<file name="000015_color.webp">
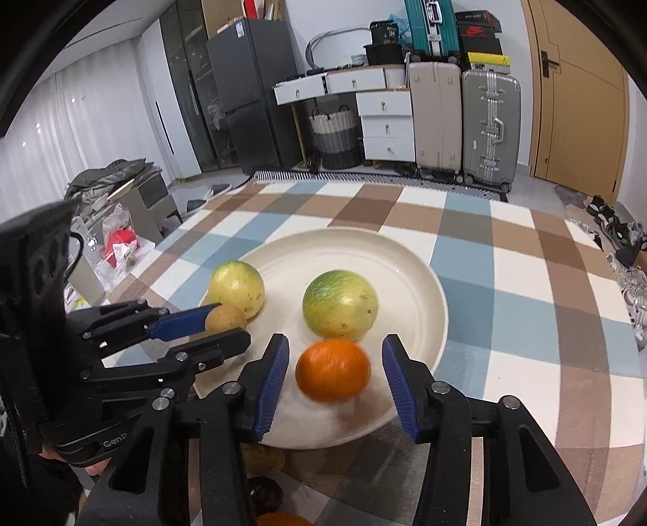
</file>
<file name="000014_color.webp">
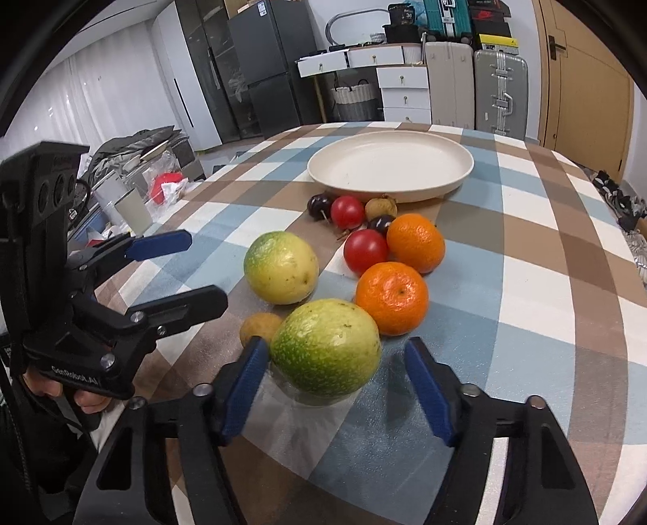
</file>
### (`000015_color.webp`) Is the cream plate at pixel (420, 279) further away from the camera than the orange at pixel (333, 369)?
yes

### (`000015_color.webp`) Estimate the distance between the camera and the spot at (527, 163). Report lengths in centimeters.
roughly 131.6 centimeters

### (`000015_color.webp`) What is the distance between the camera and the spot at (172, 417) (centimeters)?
roughly 5.7 centimeters

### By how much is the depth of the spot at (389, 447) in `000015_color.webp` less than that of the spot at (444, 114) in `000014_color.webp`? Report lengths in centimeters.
111.9 centimeters

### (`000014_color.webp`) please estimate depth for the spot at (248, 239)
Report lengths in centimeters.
roughly 23.9 centimeters

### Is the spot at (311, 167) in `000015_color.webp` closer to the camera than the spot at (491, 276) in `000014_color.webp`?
no

